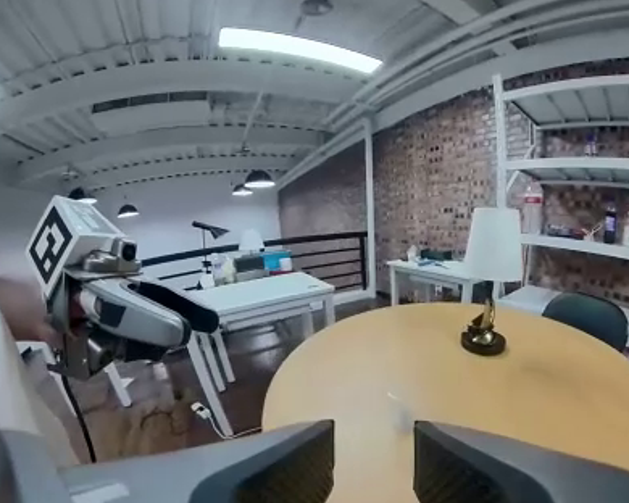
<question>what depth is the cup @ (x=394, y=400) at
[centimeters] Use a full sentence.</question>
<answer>The cup @ (x=394, y=400) appears at a camera distance of 41.2 cm.</answer>
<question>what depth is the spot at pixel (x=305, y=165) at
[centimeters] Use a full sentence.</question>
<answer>The spot at pixel (x=305, y=165) appears at a camera distance of 581.5 cm.</answer>
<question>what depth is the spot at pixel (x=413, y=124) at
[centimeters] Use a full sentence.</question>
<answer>The spot at pixel (x=413, y=124) appears at a camera distance of 278.3 cm.</answer>
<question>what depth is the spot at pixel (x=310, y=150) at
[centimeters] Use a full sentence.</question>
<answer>The spot at pixel (x=310, y=150) appears at a camera distance of 585.0 cm.</answer>
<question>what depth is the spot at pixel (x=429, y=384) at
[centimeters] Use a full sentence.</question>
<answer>The spot at pixel (x=429, y=384) appears at a camera distance of 43.6 cm.</answer>
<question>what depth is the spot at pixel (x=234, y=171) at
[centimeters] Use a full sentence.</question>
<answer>The spot at pixel (x=234, y=171) appears at a camera distance of 659.3 cm.</answer>
